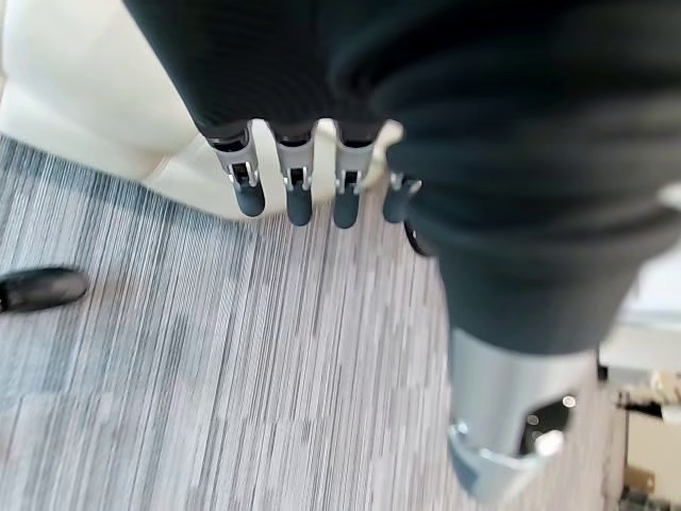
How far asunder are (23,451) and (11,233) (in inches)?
12.80

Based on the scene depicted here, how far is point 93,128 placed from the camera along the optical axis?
14.26 inches

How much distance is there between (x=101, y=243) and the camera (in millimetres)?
564

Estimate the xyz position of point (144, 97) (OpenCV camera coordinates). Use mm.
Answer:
(-191, -167, 312)

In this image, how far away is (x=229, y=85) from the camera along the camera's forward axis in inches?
2.86

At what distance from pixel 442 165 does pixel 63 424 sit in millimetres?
710

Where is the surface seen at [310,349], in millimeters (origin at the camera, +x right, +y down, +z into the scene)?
(-103, 202, 901)

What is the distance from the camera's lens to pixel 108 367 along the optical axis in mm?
570

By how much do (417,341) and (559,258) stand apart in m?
1.311

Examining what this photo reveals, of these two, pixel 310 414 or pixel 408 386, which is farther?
pixel 408 386

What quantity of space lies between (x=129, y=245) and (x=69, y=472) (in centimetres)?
38.0

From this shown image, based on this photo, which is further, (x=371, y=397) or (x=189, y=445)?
(x=371, y=397)

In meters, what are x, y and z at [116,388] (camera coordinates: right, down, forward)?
(-0.403, 0.196, 0.579)

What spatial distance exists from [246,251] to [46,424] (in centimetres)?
44.7

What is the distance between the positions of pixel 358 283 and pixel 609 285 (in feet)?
3.291

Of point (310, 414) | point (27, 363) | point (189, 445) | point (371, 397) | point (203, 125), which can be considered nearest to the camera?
point (203, 125)

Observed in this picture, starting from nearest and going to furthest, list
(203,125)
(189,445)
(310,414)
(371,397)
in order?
(203,125)
(189,445)
(310,414)
(371,397)

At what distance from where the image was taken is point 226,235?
2.391ft

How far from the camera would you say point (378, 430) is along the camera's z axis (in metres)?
1.118

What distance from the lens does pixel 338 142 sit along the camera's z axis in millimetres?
129

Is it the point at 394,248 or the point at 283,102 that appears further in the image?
the point at 394,248

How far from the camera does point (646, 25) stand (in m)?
0.036

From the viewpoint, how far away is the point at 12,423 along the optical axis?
0.480 meters
